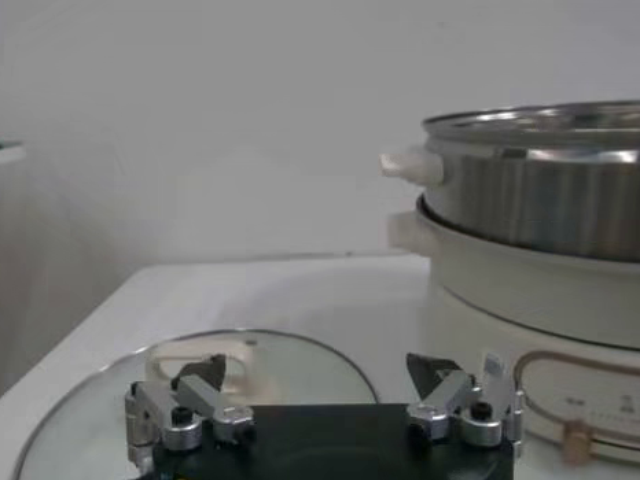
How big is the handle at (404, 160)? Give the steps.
Real size ≈ 5.2 cm
Edges: (381, 154), (444, 171)
Size in pixels = √((444 − 381)² + (171 − 154)²) = 65 px
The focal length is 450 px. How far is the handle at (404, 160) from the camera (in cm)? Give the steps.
Depth = focal length × real size ÷ size in pixels = 450 × 5.2 ÷ 65 = 36.0 cm
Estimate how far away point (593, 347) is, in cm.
27.7
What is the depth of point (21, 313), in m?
0.806
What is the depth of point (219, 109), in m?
0.661
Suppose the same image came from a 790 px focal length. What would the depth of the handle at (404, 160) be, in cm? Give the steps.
Depth = focal length × real size ÷ size in pixels = 790 × 5.2 ÷ 65 = 63.2 cm
